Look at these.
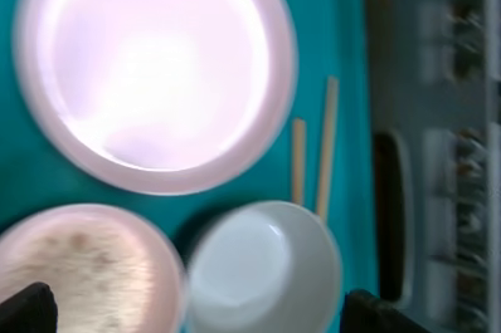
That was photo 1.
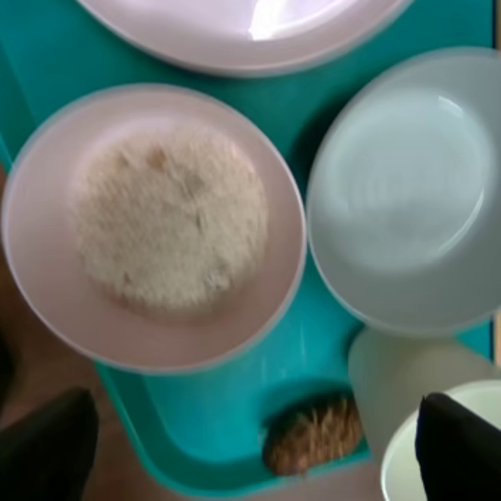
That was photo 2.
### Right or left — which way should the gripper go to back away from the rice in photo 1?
Right.

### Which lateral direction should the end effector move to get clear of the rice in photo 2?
Right.

